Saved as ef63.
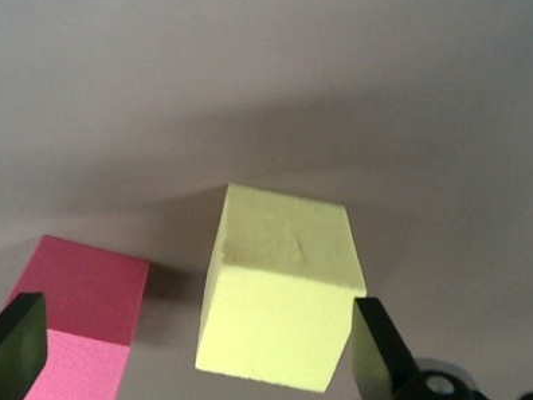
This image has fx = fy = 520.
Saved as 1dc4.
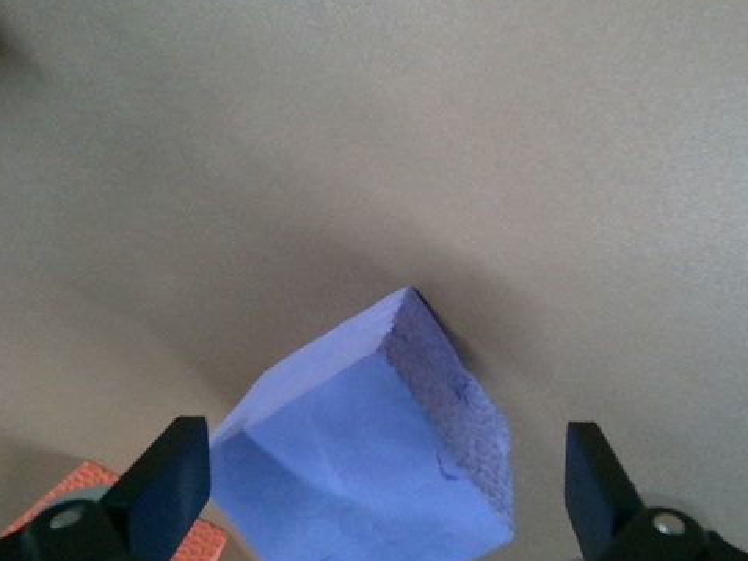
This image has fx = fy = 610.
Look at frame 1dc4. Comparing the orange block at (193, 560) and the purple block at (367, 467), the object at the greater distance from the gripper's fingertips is the orange block.
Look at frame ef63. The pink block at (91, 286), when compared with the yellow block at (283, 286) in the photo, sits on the left.
